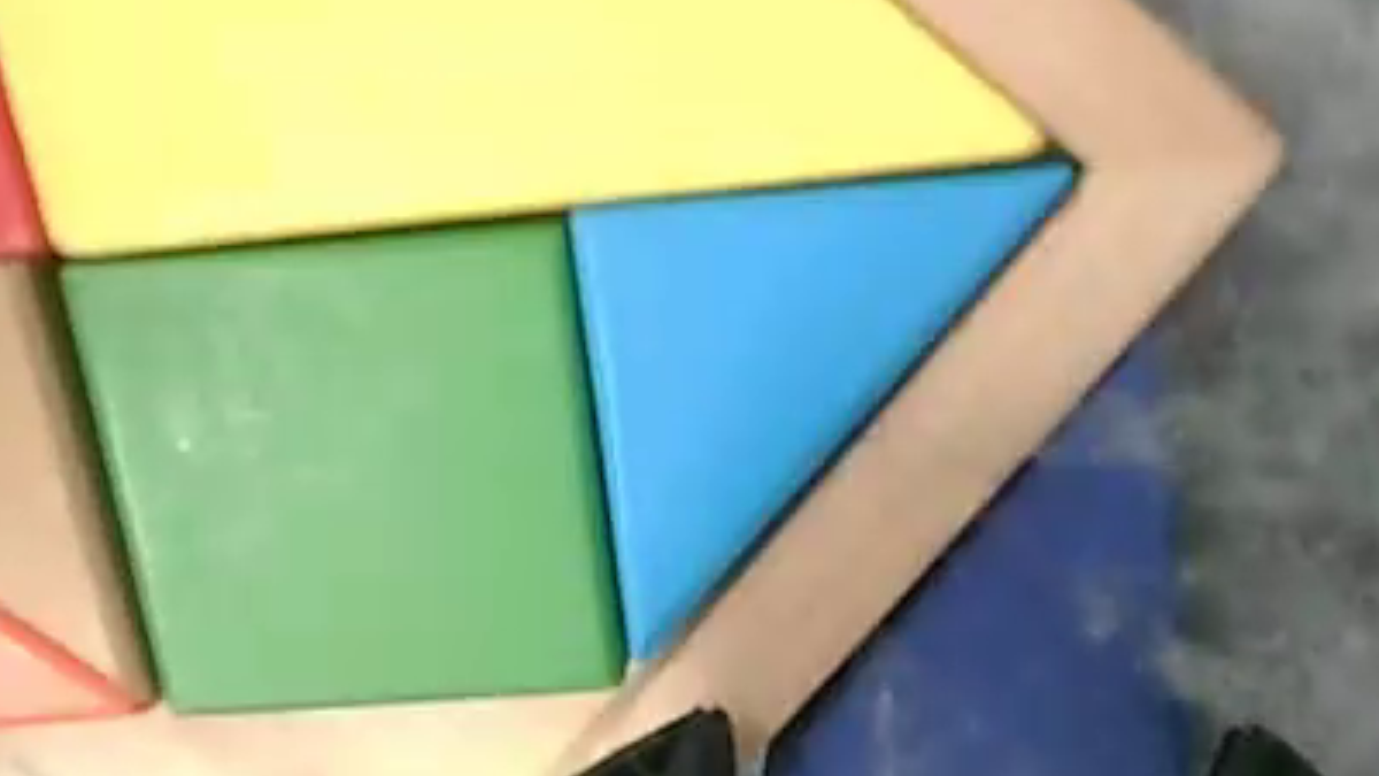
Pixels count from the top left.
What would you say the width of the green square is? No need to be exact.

4 centimeters

